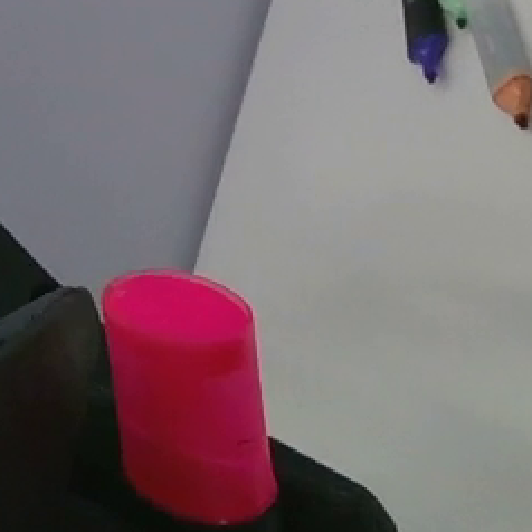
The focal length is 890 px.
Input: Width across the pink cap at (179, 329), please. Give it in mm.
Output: 20
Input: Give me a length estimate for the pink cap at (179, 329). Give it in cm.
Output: 3.6
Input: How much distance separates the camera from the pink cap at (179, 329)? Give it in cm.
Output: 11.8
